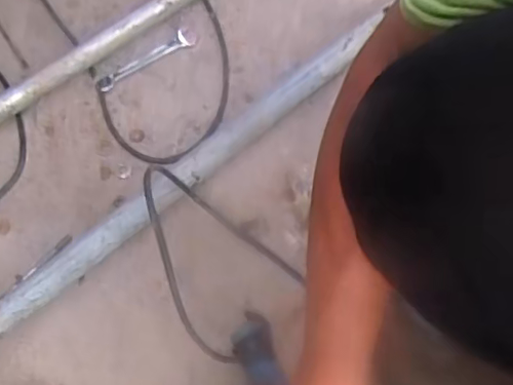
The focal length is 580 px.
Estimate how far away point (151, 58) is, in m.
0.716
